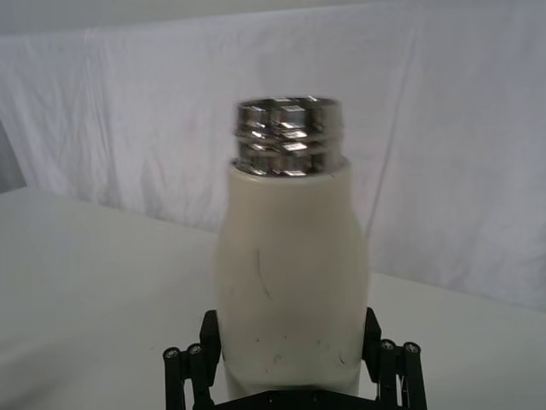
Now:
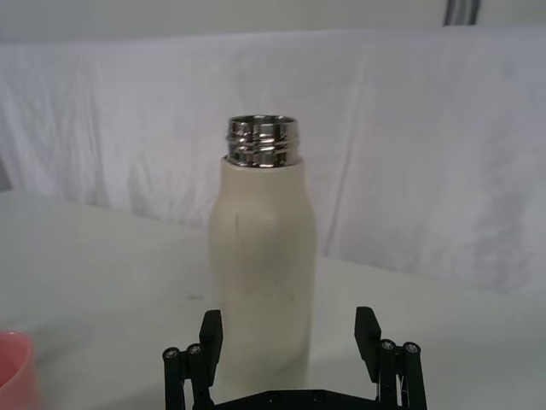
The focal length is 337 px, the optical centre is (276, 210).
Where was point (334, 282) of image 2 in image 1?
[371, 300]
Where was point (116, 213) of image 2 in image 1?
[127, 214]
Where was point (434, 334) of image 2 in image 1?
[502, 375]
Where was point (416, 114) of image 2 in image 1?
[473, 101]
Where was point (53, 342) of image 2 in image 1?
[43, 373]
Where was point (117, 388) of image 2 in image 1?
out of view
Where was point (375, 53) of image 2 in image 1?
[423, 27]
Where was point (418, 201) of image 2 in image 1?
[471, 204]
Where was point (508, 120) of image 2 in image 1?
out of view
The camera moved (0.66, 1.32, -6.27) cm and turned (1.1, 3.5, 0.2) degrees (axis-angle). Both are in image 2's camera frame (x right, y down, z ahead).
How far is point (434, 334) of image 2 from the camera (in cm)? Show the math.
Same point in image 1: (502, 375)
Lens distortion: small
Without the rotation = (502, 375) rotated by (-1.1, -3.5, -0.2) degrees = (476, 376)
Shift in x = 476 - 434 = 42 px
Pixels from centre = 476 - 276 = 200 px
Depth = (focal length * move right - pixels from centre * move ahead) / shift = (337 * 0.66 - 200 * (-6.27)) / 42 = (222.42 - (-1254)) / 42 = 1476.42 / 42 = 35.2 cm
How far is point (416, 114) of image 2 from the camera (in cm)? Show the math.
Same point in image 1: (473, 101)
Lens distortion: small
Without the rotation = (473, 101) rotated by (-1.1, -3.5, -0.2) degrees = (445, 111)
Shift in x = 445 - 416 = 29 px
Pixels from centre = 445 - 276 = 169 px
Depth = (focal length * move right - pixels from centre * move ahead) / shift = (337 * 0.66 - 169 * (-6.27)) / 29 = (222.42 - (-1059.63)) / 29 = 1282.05 / 29 = 44.2 cm
